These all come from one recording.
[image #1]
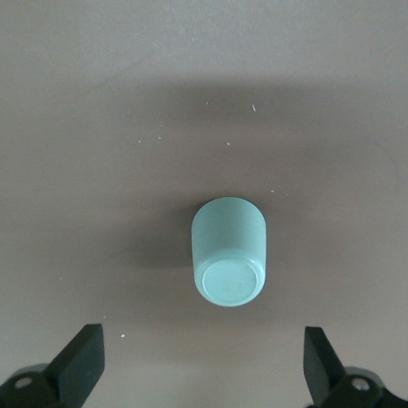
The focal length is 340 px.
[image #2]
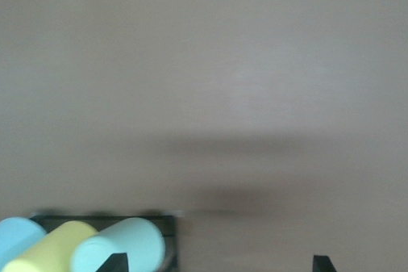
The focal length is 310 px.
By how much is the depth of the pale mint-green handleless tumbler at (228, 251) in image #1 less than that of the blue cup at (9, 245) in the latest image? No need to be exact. 9 cm
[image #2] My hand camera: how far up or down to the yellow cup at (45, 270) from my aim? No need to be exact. Down 8 cm
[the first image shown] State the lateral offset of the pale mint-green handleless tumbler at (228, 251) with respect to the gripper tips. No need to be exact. Right 1 cm
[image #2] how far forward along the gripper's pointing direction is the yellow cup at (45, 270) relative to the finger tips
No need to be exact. 15 cm
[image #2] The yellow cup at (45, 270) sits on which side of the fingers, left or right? Left
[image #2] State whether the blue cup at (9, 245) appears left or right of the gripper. Left
